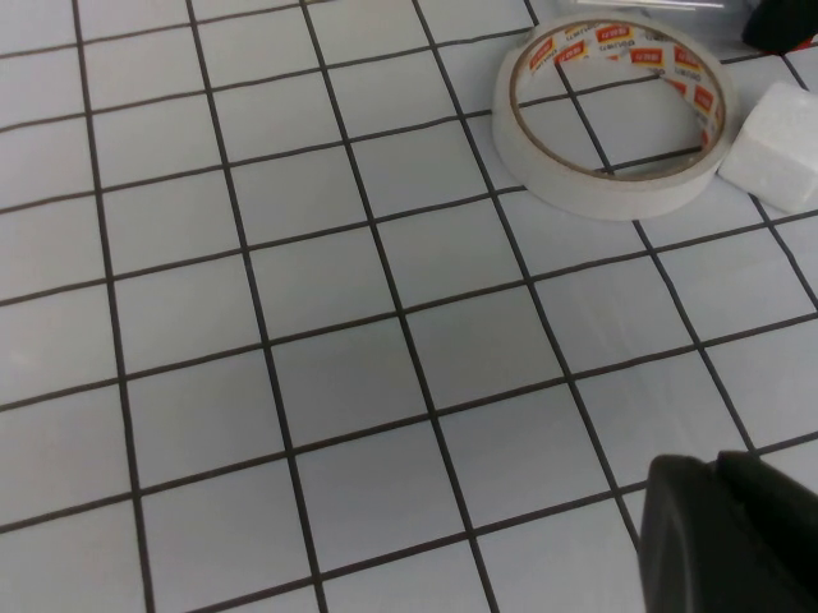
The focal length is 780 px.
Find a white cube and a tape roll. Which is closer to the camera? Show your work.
White cube: at (771, 162), depth ≈ 32.4 cm
Tape roll: at (617, 37), depth ≈ 36.8 cm
Compare the depths: 32.4 < 36.8
Closer: white cube
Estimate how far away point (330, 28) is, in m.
0.383
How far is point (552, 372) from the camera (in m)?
0.293
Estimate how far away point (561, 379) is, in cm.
29.2
